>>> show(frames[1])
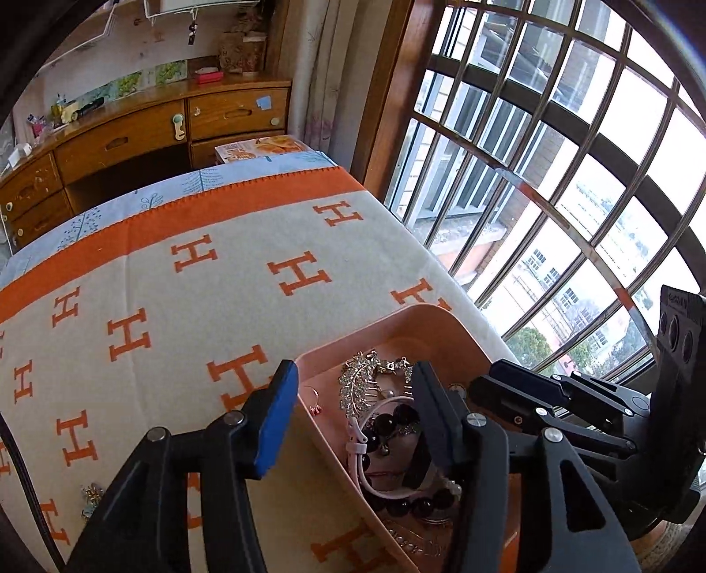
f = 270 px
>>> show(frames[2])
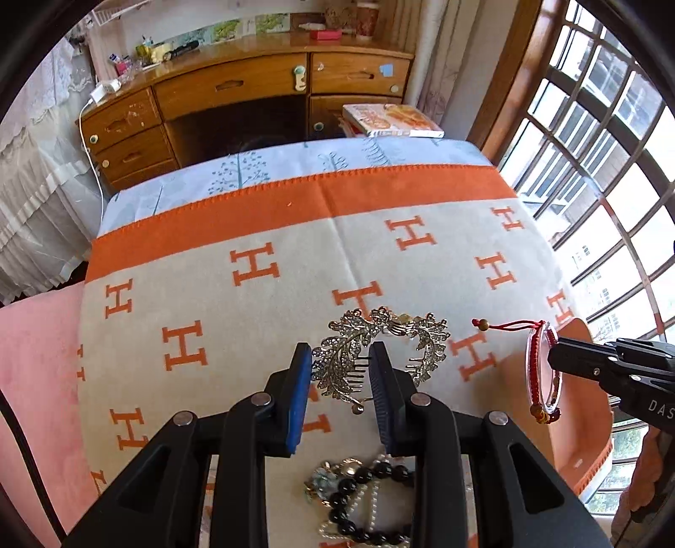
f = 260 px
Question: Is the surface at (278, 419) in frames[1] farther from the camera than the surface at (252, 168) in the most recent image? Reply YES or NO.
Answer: NO

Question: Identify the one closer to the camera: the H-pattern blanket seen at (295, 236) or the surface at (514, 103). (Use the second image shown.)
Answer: The H-pattern blanket seen at (295, 236)

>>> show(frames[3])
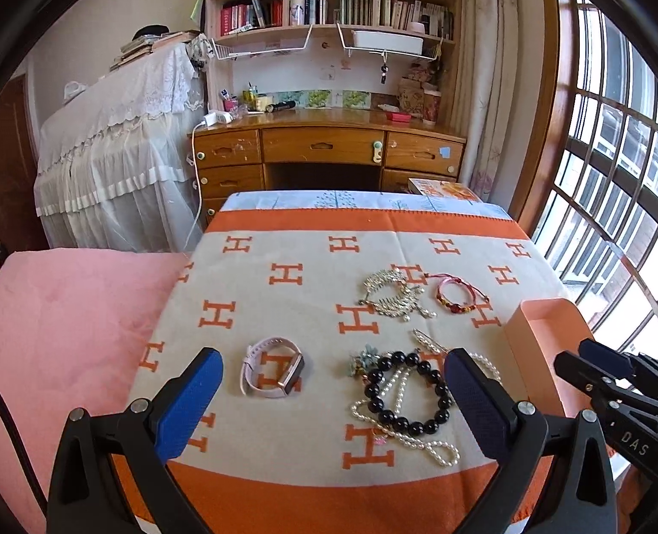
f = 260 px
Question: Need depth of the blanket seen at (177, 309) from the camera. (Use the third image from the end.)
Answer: Approximately 20.1cm

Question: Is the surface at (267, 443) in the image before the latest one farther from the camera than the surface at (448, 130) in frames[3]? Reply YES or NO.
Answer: NO

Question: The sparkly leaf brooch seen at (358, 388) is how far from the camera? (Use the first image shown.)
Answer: Approximately 17.8cm

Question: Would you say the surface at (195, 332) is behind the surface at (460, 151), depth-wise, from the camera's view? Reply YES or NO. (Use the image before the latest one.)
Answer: NO

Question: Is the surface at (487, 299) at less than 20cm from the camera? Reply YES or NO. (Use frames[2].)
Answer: NO

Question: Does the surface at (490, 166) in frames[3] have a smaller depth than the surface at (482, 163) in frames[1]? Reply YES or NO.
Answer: NO

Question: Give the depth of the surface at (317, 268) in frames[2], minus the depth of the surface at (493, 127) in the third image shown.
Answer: -53.7cm

